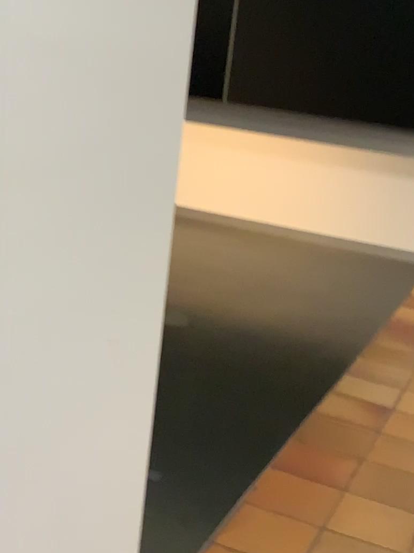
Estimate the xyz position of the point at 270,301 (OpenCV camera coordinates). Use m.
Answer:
(0.32, 0.12, 4.33)

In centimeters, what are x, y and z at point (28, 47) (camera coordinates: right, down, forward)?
(-24, -31, 114)

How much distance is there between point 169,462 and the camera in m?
2.72

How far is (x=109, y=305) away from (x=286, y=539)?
44.7 inches

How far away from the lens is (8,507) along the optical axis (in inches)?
53.0

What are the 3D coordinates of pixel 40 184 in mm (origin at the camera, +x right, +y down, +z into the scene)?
(-240, -133, 1231)

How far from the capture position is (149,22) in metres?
1.43

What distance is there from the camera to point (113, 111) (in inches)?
54.8

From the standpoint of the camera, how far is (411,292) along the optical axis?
4722mm

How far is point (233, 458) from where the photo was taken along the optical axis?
2.79 metres

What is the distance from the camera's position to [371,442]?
2981 millimetres

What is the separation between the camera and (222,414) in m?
3.09

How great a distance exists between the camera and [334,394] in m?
3.35

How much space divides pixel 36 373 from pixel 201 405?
73.1 inches
